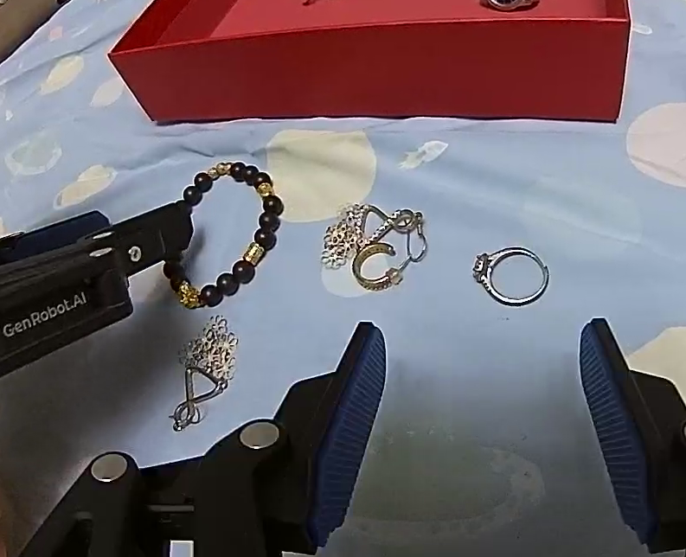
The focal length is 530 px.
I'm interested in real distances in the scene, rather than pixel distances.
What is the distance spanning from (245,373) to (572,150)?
145mm

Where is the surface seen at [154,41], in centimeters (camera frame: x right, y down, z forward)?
(-11.0, -12.2, 25.9)

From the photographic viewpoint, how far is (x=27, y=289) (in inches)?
4.81

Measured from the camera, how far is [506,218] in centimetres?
17.8

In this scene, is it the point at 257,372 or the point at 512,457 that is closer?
the point at 512,457

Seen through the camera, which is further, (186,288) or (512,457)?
(186,288)

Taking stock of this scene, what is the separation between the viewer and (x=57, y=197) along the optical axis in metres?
0.28

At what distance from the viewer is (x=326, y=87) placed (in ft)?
0.69

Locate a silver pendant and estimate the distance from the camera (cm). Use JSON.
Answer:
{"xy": [208, 366], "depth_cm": 18.9}

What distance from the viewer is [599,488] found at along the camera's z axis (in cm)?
12.8

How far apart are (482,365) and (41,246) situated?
185 mm

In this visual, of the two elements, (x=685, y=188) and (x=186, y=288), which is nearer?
(x=685, y=188)

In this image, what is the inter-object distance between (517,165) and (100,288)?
5.84 inches

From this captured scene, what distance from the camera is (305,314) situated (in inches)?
7.37

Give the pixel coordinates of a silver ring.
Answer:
[515, 276]

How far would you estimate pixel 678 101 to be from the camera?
17.6 cm

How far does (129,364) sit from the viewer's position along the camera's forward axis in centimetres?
20.2

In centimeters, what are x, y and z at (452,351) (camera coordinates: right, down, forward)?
(3.3, 2.3, 16.3)

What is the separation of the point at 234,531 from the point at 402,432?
0.10 meters
